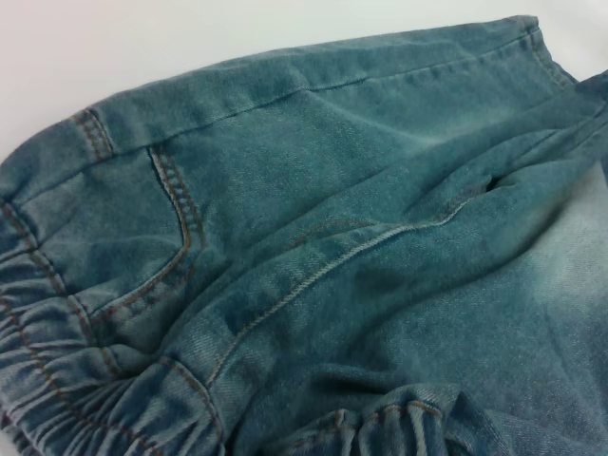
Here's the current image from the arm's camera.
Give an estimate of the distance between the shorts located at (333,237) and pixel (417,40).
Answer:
23.8 cm
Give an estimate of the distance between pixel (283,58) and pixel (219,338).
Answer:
18.7 cm
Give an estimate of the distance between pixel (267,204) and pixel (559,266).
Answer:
16.2 cm
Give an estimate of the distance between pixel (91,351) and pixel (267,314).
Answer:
6.8 cm
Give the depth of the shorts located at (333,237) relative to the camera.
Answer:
26.9 cm
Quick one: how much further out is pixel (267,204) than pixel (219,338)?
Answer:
6.2 cm
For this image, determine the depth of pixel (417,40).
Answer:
44.1 cm
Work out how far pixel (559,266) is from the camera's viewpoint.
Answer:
31.5 cm
